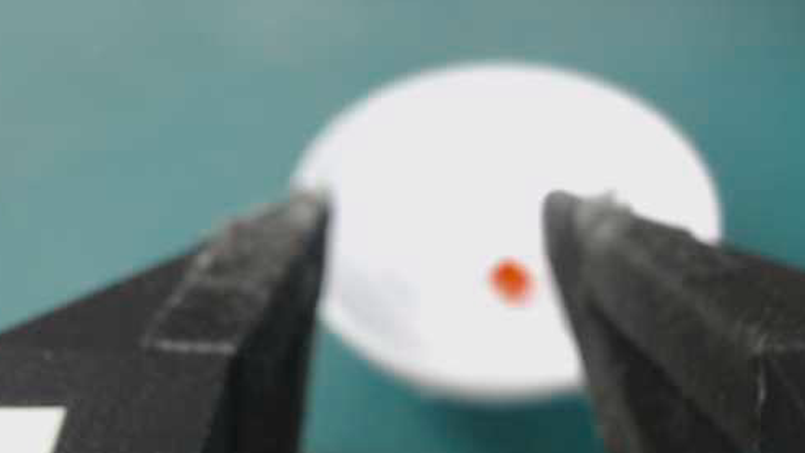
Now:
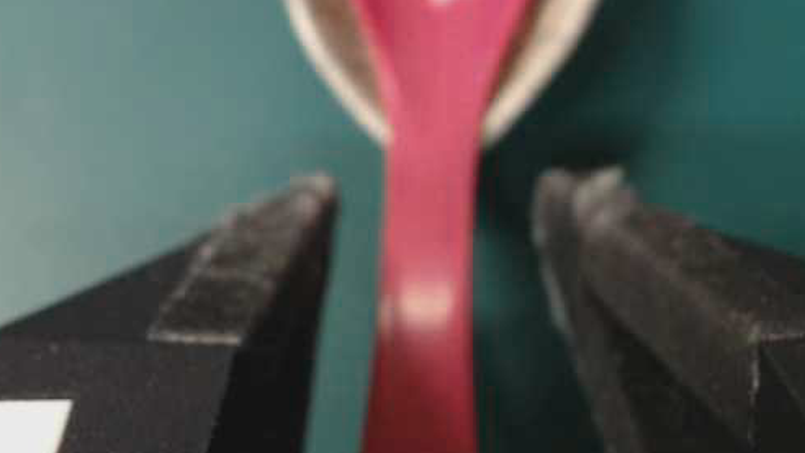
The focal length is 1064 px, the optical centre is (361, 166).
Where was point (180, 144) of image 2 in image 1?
out of view
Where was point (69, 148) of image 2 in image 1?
out of view
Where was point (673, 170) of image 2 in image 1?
out of view
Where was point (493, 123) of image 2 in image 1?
out of view
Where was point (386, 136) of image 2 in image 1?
out of view
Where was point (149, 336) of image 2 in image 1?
on the gripper
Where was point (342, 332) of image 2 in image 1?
out of view
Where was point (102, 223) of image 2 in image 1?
out of view
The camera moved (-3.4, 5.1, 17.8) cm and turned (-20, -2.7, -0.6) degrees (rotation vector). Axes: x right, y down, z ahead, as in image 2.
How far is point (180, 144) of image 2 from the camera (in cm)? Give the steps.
In image 1: out of view, so can't triangulate
Depth ≈ 20.9 cm
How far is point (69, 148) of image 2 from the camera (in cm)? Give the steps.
In image 1: out of view, so can't triangulate
Depth ≈ 21.2 cm
